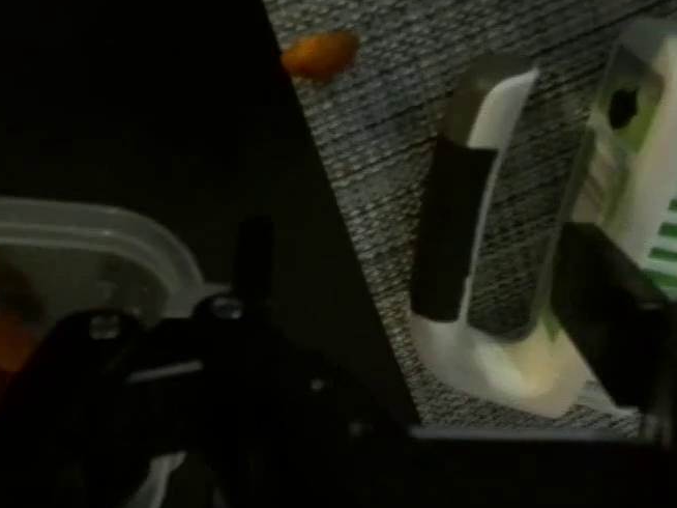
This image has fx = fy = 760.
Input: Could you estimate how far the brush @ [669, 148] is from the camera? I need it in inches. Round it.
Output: 6 in from the camera.
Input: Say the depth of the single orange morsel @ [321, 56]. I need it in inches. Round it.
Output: That's 7 in.
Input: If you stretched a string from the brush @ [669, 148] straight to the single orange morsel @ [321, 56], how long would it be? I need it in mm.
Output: About 76 mm.
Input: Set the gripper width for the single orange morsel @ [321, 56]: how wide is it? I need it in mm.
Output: 12 mm
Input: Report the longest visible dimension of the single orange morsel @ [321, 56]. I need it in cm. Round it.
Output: Approximately 2 cm.
